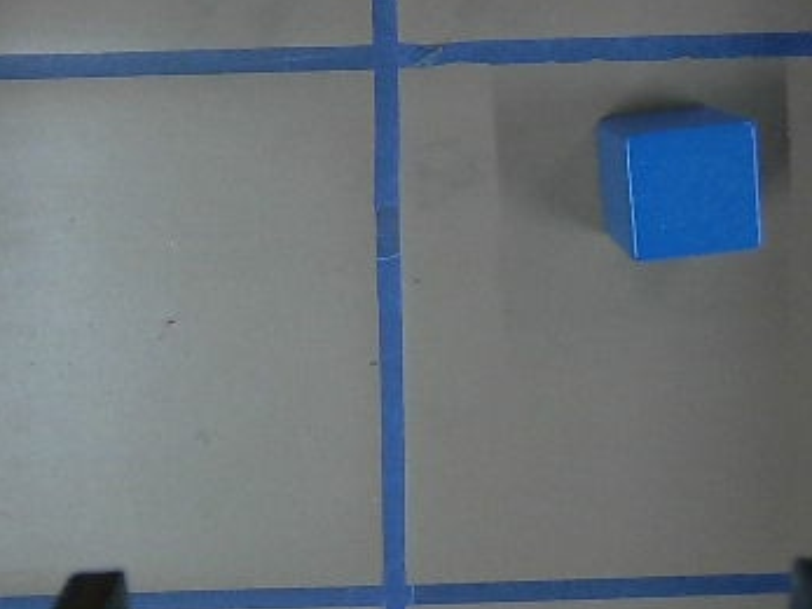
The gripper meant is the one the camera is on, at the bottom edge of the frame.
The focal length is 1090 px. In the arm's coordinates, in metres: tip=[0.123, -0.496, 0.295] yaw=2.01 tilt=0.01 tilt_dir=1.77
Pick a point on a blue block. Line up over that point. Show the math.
Blue block: at (682, 195)
Going straight down, the gripper lands at: (395, 254)
Error right in the image ≈ 0.104 m
Error up in the image ≈ 0.028 m
Image right, in the arm's axes = (cos(yaw), sin(yaw)) = (cos(2.01), sin(2.01)) = (-0.425, 0.905)
Image up, in the arm's axes = (-sin(yaw), cos(yaw)) = (-0.905, -0.425)
Move = error right × image right + error up × image up = 0.104 × (-0.425, 0.905) + 0.028 × (-0.905, -0.425) = (-0.070, 0.082) m
Goal = tip + move = (0.123, -0.496) + (-0.070, 0.082) = (0.053, -0.414) m
Distance to move = √((-0.070)² + 0.082²) = 0.108 m
Lined up to begin with (within 0.02 m)? 0.108 ≥ 0.02, so no
